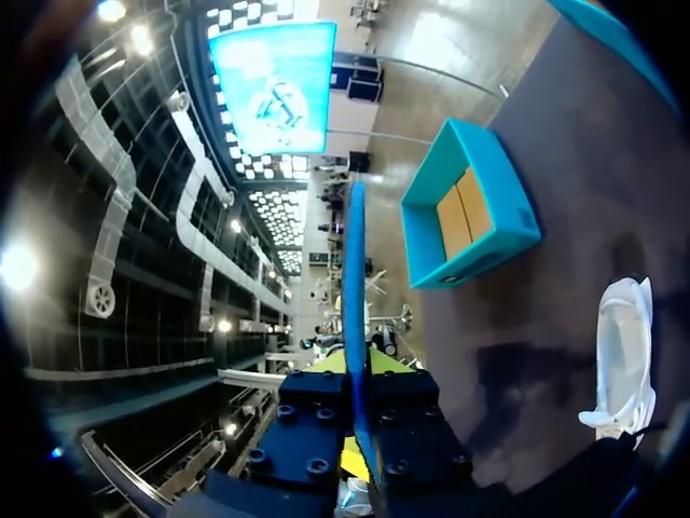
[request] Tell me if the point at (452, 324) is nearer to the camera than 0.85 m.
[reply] yes
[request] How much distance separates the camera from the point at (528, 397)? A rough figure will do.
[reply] 0.3 m
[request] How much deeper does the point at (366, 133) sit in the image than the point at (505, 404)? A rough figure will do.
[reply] 1.1 m
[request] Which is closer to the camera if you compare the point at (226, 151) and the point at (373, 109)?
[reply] the point at (373, 109)
